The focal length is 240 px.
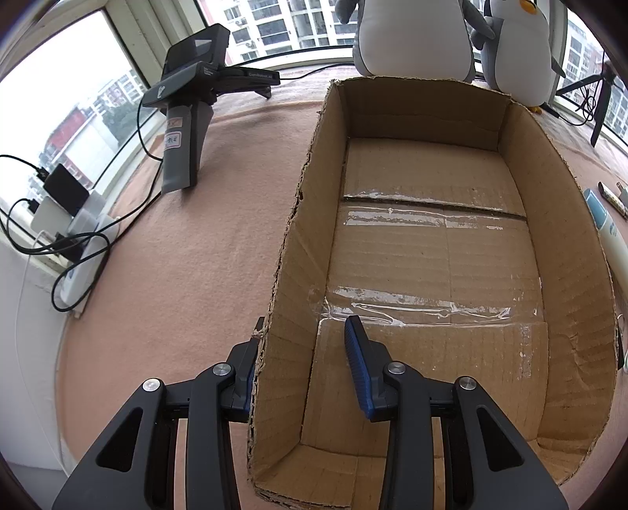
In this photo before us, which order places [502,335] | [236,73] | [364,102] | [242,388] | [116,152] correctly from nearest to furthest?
[242,388]
[502,335]
[364,102]
[236,73]
[116,152]

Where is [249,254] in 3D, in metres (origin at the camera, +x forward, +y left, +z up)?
(0.172, 0.043, 0.005)

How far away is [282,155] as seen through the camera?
0.21 metres

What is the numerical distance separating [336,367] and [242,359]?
0.06 metres

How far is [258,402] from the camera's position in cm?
6.7

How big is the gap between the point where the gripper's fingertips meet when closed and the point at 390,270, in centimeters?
5.8

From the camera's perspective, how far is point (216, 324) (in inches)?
6.02

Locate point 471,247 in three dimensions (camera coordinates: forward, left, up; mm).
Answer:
(135, -108, 9)

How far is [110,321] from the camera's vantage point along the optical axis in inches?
6.94

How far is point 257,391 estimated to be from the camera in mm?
68

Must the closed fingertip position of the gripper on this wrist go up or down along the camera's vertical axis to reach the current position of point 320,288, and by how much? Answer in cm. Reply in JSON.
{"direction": "up", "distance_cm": 2.0}

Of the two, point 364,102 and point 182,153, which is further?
point 182,153

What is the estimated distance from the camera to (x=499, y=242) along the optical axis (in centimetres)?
13.1

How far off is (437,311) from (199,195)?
0.23 meters

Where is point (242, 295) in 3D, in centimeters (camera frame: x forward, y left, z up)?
(15.8, 4.5, -2.4)

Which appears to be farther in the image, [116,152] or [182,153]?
[116,152]

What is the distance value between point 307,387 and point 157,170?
0.32 metres

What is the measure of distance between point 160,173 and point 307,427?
32.6 cm

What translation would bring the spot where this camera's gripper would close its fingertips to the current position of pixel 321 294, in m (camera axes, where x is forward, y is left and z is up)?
(0.004, -0.007, 0.016)

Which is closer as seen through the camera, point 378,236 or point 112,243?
point 378,236

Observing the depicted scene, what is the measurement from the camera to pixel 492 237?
133 mm

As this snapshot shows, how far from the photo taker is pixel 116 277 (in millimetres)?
199

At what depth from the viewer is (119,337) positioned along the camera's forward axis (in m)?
0.17

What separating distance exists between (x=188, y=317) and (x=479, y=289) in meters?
0.20

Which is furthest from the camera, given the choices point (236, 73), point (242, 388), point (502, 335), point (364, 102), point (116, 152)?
point (116, 152)

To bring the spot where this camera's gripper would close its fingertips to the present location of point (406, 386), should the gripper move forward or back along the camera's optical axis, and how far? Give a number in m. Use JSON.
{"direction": "back", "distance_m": 0.063}

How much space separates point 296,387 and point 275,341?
36 mm
